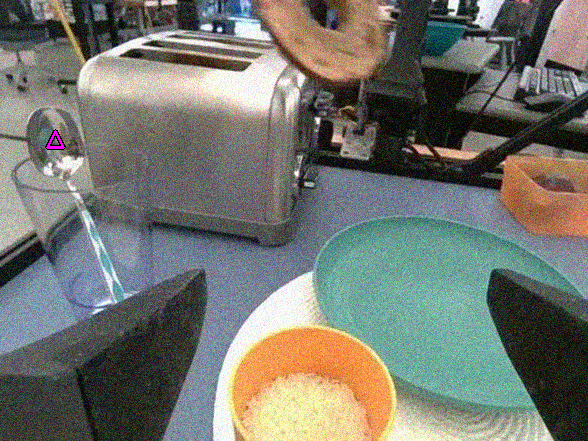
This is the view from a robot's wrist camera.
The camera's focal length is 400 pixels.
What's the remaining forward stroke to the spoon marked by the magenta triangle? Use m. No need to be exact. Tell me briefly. It's 0.18 m.
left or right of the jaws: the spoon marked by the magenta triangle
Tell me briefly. My answer: left.
